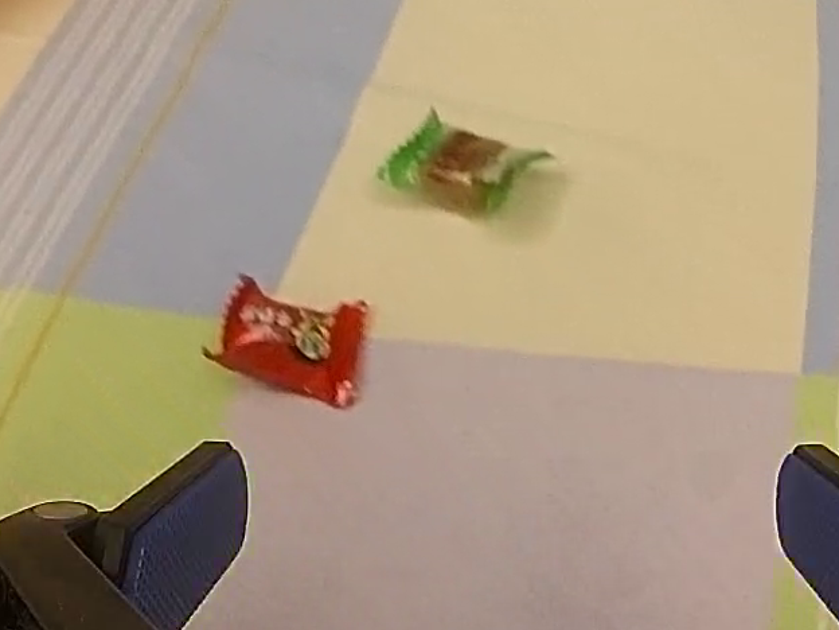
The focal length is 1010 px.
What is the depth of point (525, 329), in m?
0.266
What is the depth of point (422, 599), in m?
0.222
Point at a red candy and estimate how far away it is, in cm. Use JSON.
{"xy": [287, 346], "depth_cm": 25.3}
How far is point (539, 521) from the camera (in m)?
0.231
